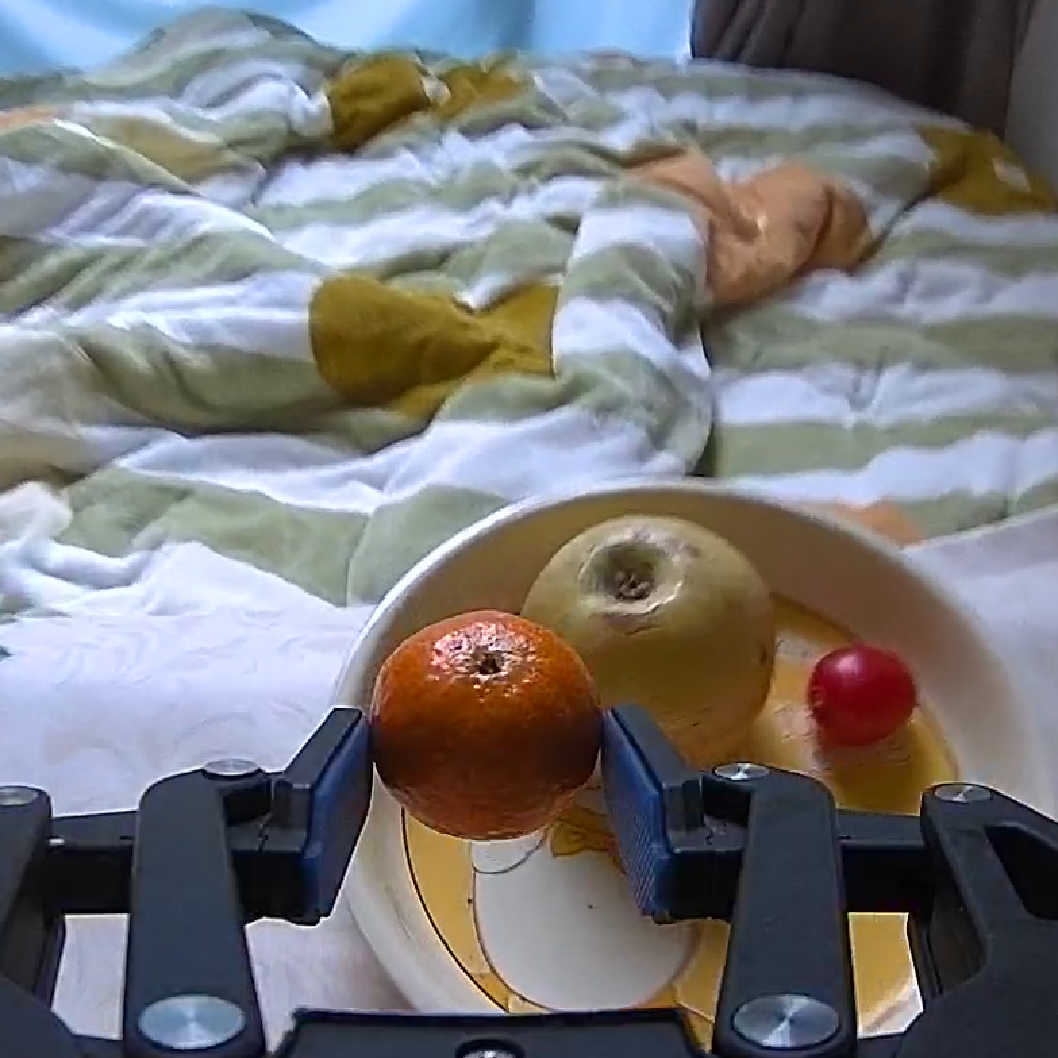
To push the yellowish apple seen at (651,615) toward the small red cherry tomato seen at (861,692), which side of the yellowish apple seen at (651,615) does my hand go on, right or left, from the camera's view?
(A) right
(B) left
(B)
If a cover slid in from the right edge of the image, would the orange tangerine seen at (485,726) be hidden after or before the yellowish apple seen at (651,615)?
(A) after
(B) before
(A)
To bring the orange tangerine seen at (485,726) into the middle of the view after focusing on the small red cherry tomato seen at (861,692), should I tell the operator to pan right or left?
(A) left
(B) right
(A)
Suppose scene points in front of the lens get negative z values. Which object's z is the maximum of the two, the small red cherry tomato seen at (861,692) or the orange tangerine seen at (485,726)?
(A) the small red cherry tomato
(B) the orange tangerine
(B)
